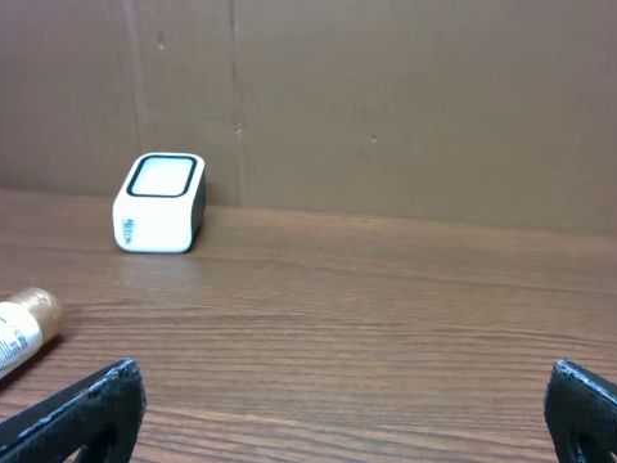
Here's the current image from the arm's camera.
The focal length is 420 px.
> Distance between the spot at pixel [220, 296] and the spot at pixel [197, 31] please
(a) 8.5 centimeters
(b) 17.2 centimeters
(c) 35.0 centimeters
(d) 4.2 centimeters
(c)
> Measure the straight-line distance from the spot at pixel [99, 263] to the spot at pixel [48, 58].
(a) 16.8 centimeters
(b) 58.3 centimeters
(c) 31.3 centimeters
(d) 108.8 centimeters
(c)
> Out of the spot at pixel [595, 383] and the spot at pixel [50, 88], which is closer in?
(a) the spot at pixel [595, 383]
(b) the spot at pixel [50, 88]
(a)
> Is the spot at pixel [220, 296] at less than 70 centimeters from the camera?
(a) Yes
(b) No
(a)
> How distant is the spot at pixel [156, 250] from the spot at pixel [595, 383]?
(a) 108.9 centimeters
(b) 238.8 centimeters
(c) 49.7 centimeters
(c)
